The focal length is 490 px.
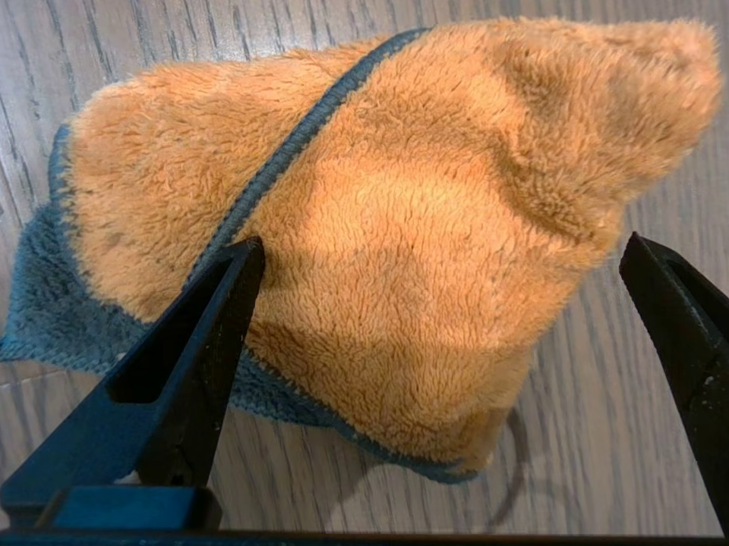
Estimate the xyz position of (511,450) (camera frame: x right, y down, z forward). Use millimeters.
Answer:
(57, 70, 186)

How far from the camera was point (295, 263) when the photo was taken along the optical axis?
12.7 centimetres

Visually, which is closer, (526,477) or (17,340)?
(17,340)

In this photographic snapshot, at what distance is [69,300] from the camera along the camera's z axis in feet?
0.45

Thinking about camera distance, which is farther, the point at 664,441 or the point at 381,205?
the point at 664,441

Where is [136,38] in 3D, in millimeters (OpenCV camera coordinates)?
(-69, -71, 152)

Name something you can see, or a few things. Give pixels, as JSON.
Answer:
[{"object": "orange cloth", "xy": [406, 250]}]

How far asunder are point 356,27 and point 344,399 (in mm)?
121

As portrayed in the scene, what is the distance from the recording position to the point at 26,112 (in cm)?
14.8

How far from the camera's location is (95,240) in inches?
5.08

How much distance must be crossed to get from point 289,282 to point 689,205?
0.17 m

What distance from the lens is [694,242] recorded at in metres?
0.20

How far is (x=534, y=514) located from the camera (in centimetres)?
19.1

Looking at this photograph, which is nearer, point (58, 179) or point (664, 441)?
point (58, 179)

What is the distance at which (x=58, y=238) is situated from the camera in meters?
0.14

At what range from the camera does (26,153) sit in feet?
0.49

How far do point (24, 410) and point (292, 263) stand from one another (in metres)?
0.10

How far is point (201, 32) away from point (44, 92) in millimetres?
49
